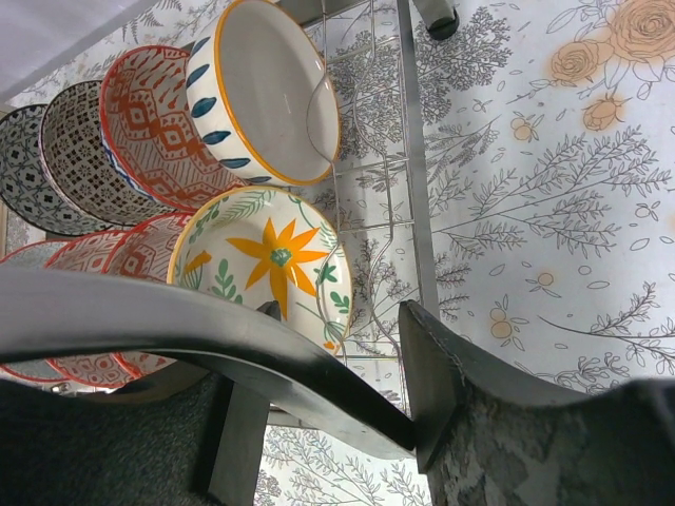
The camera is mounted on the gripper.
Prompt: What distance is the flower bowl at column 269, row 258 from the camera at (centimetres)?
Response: 29 cm

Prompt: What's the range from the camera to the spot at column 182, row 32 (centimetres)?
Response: 44 cm

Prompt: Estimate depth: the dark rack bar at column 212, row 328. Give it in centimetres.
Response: 7 cm

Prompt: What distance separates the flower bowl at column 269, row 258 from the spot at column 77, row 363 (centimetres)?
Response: 14 cm

